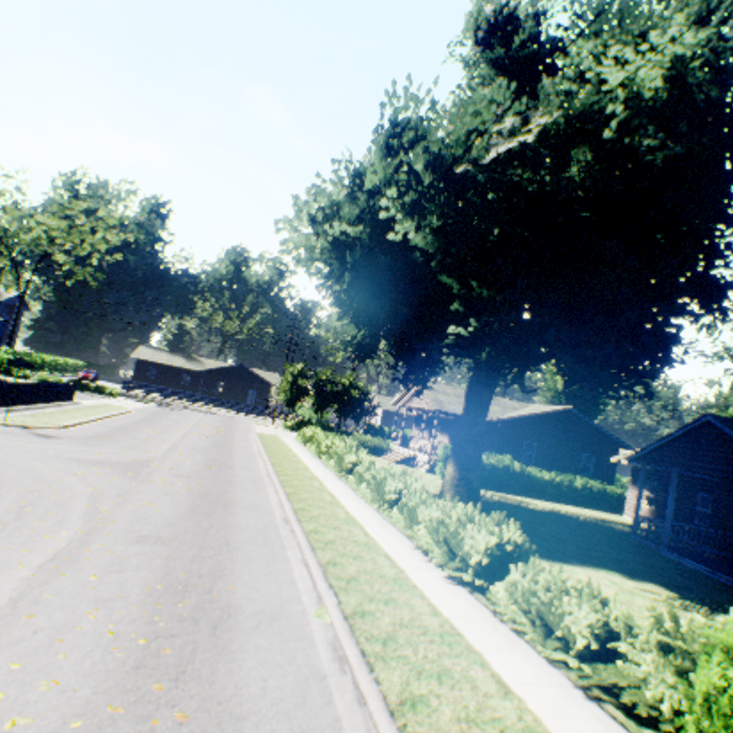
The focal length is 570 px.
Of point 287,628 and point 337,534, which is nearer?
point 287,628

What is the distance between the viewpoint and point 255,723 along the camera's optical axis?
19.1ft

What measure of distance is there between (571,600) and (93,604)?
719 cm

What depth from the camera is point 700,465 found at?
22038 mm

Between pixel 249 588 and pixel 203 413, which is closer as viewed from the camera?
pixel 249 588

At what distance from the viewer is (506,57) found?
21.0m

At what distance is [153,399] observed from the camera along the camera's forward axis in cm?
6468

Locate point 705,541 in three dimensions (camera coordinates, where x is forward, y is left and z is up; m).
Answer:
(26.09, -15.85, -8.16)

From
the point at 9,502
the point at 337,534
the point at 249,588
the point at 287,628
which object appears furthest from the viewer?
the point at 337,534

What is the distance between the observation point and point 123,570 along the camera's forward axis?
9364mm

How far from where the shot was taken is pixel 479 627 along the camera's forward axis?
9.66 m

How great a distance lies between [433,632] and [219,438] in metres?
27.5

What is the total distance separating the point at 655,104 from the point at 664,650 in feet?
51.6

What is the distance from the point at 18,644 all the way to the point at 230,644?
7.75 ft

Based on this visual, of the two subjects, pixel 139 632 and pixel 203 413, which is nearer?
pixel 139 632

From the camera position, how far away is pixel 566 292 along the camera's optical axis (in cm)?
1851

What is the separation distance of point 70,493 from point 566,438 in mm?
36401

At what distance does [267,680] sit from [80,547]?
5.08 m

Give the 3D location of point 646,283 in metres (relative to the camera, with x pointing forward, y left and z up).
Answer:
(20.46, -10.31, 3.04)

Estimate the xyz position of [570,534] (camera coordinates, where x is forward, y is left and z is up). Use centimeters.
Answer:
(2367, -859, -704)

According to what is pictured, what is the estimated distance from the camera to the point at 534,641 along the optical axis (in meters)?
9.03

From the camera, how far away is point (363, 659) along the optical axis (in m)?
7.52

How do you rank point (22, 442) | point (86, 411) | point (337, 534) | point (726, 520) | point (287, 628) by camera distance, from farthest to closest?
point (86, 411) → point (726, 520) → point (22, 442) → point (337, 534) → point (287, 628)
